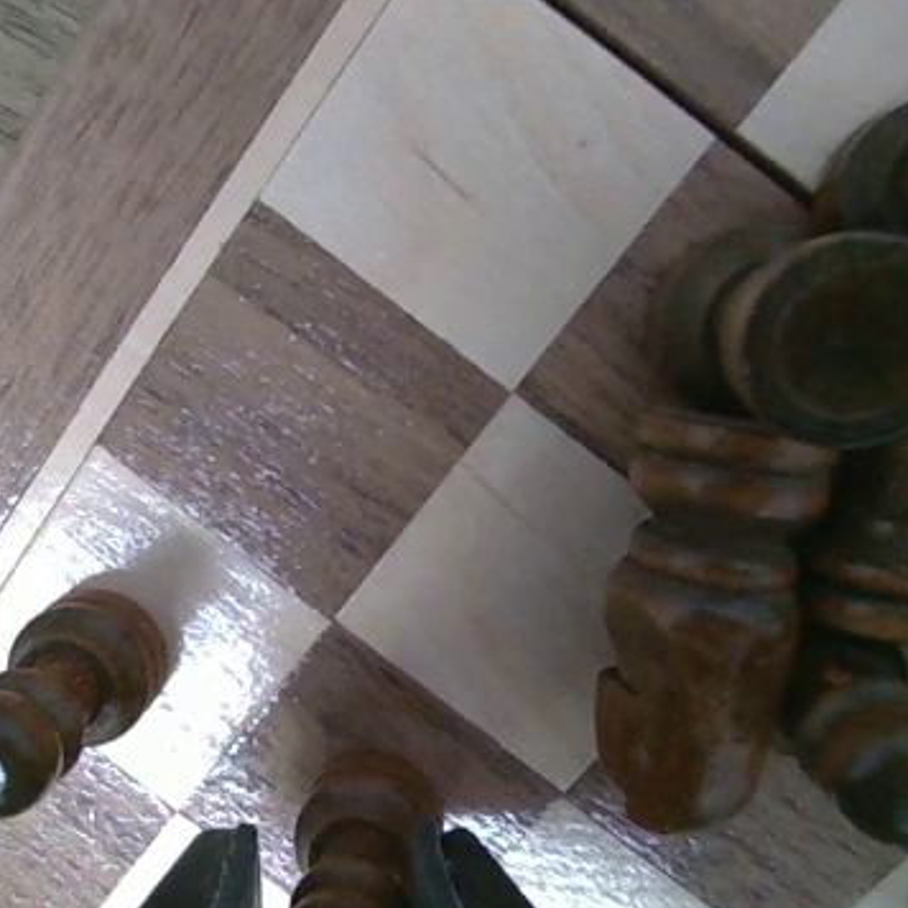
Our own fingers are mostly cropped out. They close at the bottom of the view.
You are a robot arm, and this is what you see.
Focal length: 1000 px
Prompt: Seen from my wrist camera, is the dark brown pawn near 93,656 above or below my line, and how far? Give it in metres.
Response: 0.018 up

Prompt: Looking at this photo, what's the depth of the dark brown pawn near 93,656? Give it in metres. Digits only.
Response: 0.098

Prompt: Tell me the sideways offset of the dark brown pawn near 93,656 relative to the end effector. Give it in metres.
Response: 0.024 left

